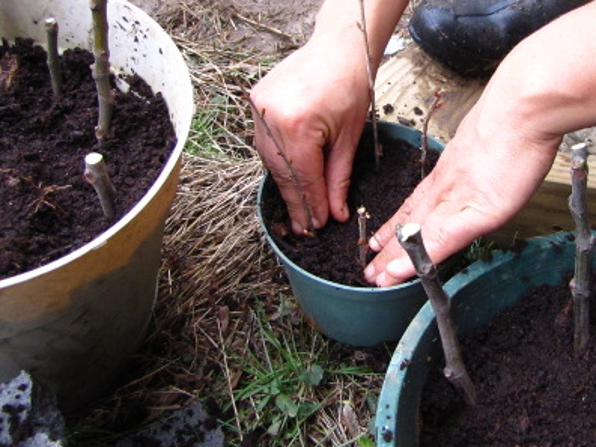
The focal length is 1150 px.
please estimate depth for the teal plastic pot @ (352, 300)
~36.0 inches.
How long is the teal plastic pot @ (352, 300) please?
~7.2 inches.
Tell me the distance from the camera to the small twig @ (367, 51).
~37.1 inches.
